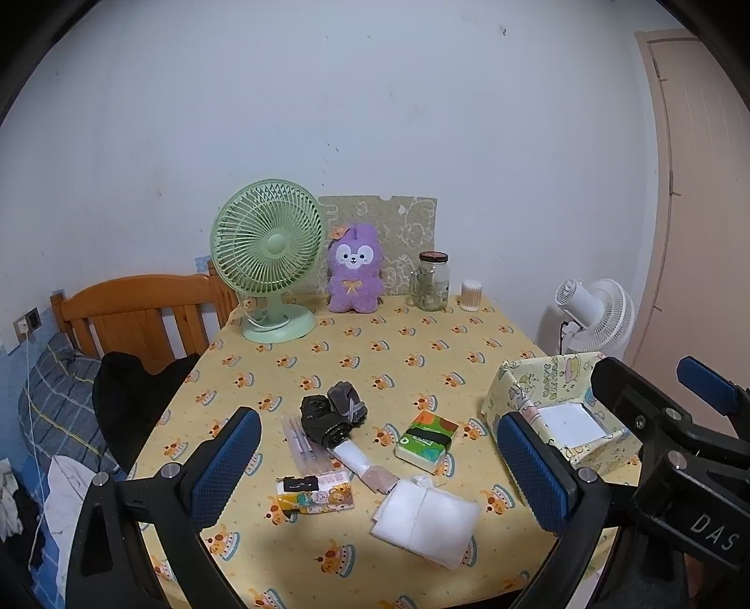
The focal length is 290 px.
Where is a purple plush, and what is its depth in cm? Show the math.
Location: (355, 254)
Opposite edges: (329, 269), (380, 268)
Apparent size = √((380 − 329)² + (269 − 268)²) = 51 px
True size ≈ 12.6 cm
Depth = focal length × true size / apparent size = 290 × 12.6 / 51 = 71.6 cm
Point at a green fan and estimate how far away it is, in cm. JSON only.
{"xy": [266, 233], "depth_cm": 44.4}
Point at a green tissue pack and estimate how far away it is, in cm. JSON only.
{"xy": [425, 442], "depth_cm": 31.8}
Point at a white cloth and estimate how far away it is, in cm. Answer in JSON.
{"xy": [423, 519], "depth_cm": 21.9}
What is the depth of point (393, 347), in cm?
56.8
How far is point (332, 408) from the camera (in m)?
0.360
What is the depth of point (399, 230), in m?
0.752
